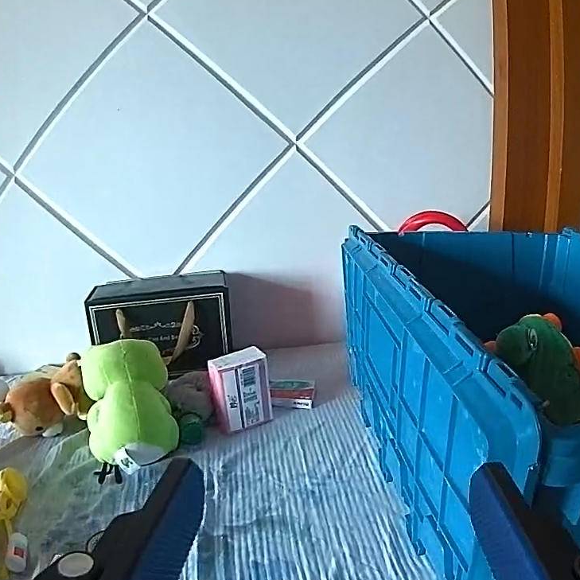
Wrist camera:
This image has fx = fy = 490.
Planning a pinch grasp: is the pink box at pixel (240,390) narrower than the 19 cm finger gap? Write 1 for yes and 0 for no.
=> 1
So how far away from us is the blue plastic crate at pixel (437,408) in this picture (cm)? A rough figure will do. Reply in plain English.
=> The depth of the blue plastic crate at pixel (437,408) is 36 cm.
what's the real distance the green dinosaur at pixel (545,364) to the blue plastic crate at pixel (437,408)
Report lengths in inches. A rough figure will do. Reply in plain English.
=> The vector from the green dinosaur at pixel (545,364) to the blue plastic crate at pixel (437,408) has a length of 5 in.
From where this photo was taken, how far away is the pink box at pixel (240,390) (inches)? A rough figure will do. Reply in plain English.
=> The range from the camera to the pink box at pixel (240,390) is 30 in.
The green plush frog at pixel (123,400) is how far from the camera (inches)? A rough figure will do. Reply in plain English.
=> From the viewpoint of this photo, the green plush frog at pixel (123,400) is 26 in away.
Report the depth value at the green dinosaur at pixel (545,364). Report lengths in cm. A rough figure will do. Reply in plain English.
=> The estimated depth of the green dinosaur at pixel (545,364) from the camera is 42 cm.
